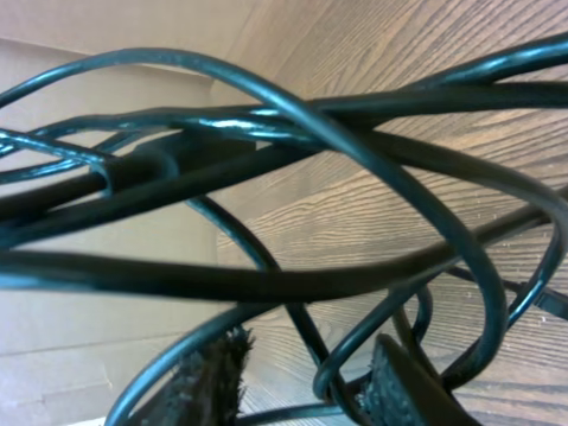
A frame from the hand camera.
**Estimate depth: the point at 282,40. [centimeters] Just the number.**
58

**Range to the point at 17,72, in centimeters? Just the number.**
85

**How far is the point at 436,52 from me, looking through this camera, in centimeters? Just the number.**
30

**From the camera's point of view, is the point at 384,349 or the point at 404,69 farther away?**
point at 404,69

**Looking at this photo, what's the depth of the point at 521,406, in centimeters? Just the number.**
24

